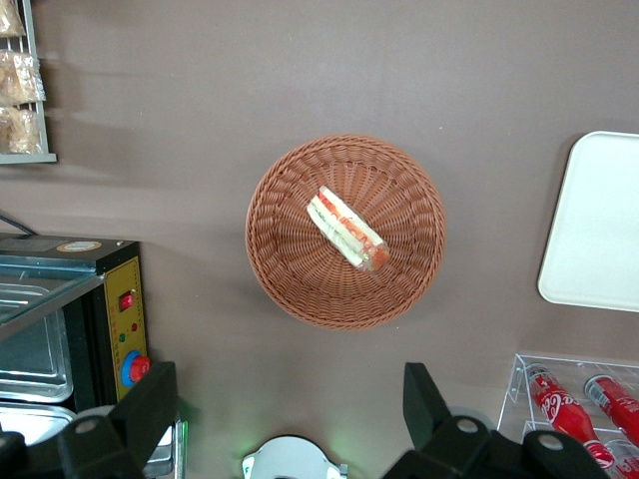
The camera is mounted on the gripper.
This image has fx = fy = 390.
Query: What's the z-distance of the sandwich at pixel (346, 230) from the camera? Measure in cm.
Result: 51.9 centimetres, roughly.
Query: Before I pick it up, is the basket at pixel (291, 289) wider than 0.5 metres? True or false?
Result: False
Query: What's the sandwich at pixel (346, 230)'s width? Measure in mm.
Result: Somewhere near 50 millimetres.
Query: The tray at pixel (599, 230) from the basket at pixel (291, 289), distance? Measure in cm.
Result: Roughly 48.3 centimetres.
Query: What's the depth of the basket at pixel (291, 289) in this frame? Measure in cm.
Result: About 61.6 centimetres from the camera.
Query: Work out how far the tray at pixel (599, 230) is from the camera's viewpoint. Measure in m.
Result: I'd estimate 0.587 metres.
